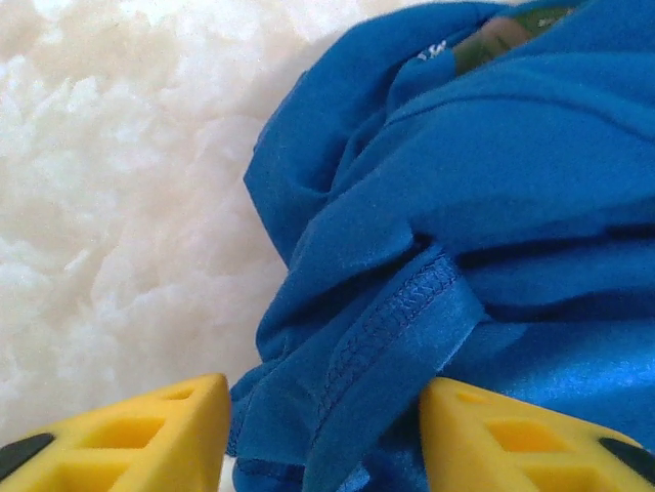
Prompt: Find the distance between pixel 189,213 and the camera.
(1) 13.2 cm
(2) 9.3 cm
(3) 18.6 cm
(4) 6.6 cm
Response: (3) 18.6 cm

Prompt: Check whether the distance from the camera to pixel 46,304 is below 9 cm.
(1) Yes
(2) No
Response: (2) No

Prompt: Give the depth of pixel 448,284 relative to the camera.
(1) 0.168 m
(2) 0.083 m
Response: (2) 0.083 m

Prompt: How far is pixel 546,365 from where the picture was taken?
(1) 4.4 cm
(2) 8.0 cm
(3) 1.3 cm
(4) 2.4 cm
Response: (2) 8.0 cm

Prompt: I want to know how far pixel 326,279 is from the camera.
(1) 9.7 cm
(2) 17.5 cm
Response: (1) 9.7 cm

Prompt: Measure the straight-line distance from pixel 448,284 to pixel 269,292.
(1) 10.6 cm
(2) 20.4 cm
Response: (1) 10.6 cm

